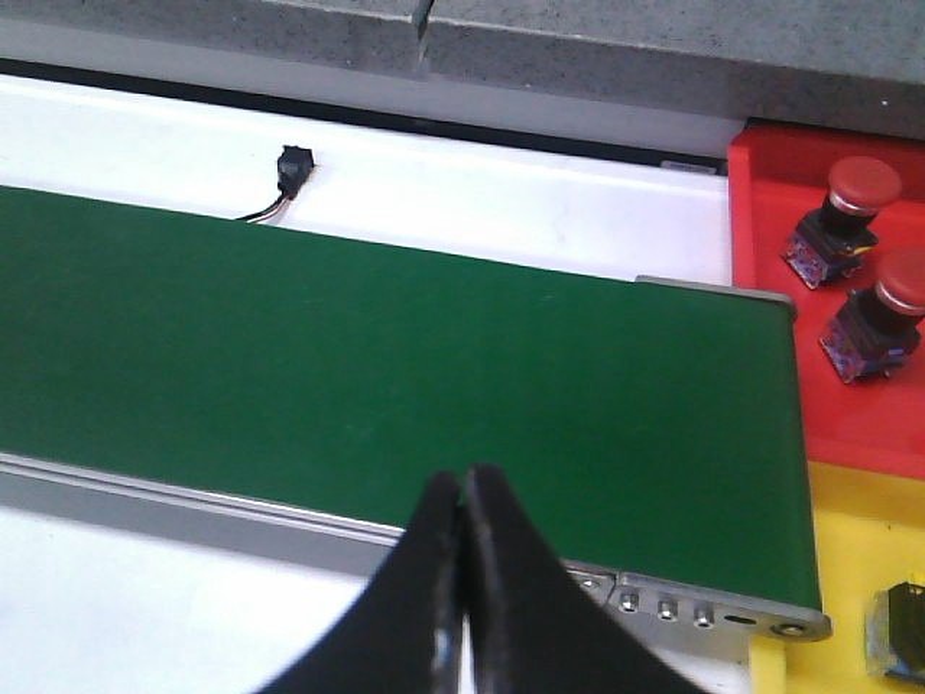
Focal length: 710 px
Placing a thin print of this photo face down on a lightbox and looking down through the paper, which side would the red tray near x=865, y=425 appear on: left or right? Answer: left
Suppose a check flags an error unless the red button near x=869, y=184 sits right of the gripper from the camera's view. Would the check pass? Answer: yes
